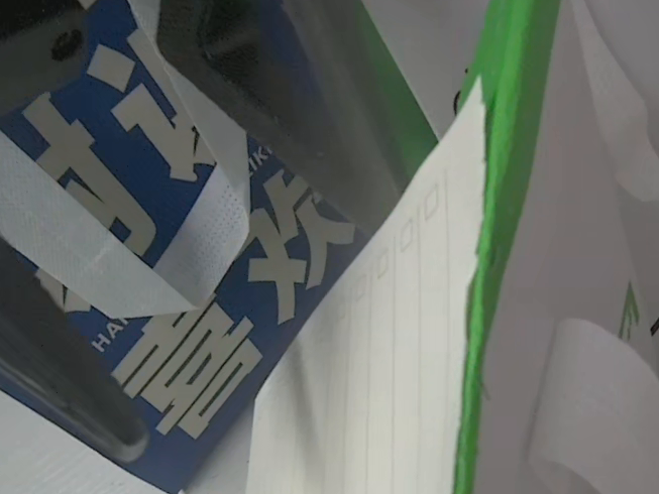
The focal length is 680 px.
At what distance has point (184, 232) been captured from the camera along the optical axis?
31.2 centimetres

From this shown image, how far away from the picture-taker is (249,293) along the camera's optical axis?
0.34 meters

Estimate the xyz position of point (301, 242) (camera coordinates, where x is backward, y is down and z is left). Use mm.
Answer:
(-351, 1, 12)

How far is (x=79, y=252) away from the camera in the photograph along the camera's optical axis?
270mm

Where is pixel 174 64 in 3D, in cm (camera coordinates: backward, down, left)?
(-17.2, -3.7, 3.5)

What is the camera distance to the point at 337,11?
0.433 feet

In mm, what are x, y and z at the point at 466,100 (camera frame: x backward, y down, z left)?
(-111, -20, -22)

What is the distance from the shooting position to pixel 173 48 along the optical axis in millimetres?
169

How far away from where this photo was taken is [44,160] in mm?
266

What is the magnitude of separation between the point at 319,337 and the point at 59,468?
323 mm

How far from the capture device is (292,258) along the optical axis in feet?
1.15

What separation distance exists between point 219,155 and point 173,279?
56 millimetres

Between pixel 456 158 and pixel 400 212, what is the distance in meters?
0.01

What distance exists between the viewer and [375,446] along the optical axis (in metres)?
0.10

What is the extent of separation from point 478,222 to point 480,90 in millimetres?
22

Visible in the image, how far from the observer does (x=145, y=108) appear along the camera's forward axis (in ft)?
0.93
